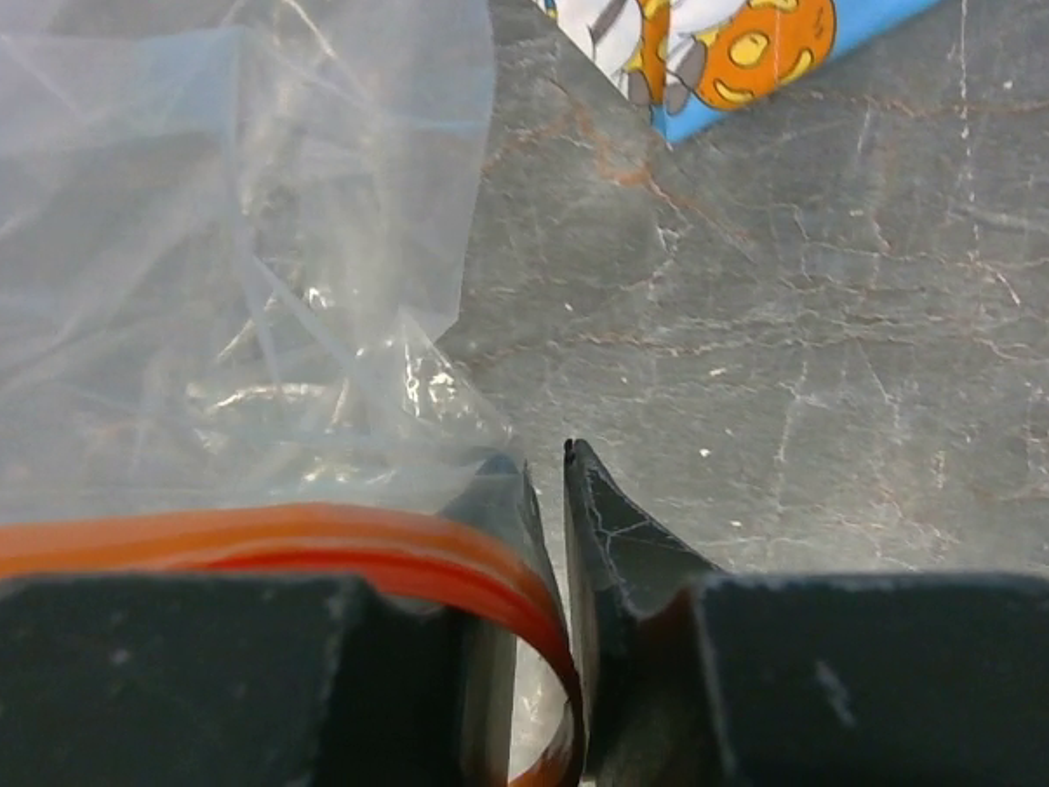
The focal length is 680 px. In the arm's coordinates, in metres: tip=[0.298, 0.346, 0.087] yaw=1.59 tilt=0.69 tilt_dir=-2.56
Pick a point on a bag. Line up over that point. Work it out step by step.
Bag: at (696, 33)
Going straight down, the gripper lands at: (639, 358)
Error right in the picture ≈ 0.017 m
Error up in the picture ≈ 0.089 m
Picture right, in the arm's axes = (cos(yaw), sin(yaw)) = (cos(1.59), sin(1.59)) = (-0.019, 1.000)
Picture up, in the arm's axes = (-sin(yaw), cos(yaw)) = (-1.000, -0.019)
Move = error right × picture right + error up × picture up = 0.017 × (-0.019, 1.000) + 0.089 × (-1.000, -0.019) = (-0.089, 0.015) m
Target = tip + move = (0.298, 0.346) + (-0.089, 0.015) = (0.209, 0.361) m
Length of the move = √((-0.089)² + 0.015²) = 0.090 m
Already lined up (within 0.02 m)? 0.090 ≥ 0.02, so no
